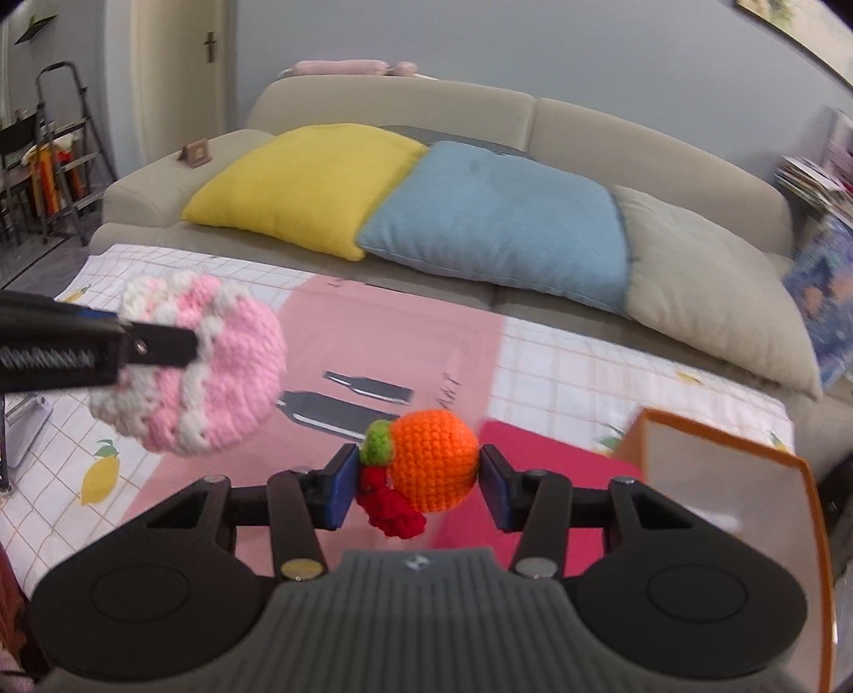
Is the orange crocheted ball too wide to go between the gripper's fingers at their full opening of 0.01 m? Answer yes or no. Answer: Yes
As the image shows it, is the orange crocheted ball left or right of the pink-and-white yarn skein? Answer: Right
